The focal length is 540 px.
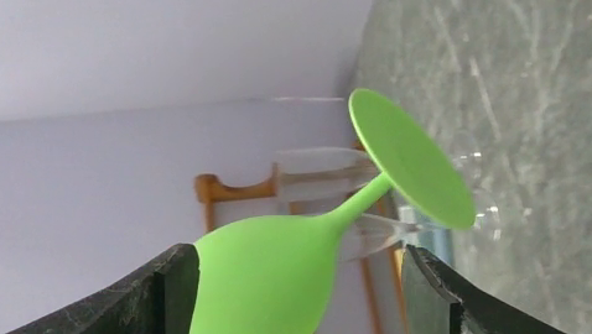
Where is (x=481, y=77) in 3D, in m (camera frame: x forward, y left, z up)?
(0.539, -0.188, 0.091)

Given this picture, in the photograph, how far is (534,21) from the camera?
44.2 centimetres

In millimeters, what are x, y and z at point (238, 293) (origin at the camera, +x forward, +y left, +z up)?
(247, 26, -58)

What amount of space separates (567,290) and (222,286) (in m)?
0.313

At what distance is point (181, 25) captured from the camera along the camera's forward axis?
876 mm

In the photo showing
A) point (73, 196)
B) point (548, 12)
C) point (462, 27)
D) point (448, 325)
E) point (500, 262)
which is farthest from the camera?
point (73, 196)

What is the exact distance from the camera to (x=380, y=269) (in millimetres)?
927

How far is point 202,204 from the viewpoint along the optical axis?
1.020 m

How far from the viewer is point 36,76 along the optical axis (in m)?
0.949

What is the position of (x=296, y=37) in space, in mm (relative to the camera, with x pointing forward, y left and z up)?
(945, -2, 225)

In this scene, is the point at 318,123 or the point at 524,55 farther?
the point at 318,123

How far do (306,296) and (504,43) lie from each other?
0.351m

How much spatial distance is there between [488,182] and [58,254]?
757 mm

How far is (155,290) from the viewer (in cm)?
10.9

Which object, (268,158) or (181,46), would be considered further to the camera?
(268,158)

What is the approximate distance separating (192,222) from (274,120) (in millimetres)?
270

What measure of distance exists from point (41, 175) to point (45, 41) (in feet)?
0.893

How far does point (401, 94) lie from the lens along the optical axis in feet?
2.534

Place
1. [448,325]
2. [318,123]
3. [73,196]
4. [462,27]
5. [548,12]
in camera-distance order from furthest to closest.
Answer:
[318,123] > [73,196] > [462,27] > [548,12] > [448,325]

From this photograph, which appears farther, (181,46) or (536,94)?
(181,46)

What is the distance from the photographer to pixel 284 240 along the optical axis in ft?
0.826

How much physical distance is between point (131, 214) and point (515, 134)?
73.2 cm

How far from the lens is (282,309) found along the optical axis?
24.6 centimetres
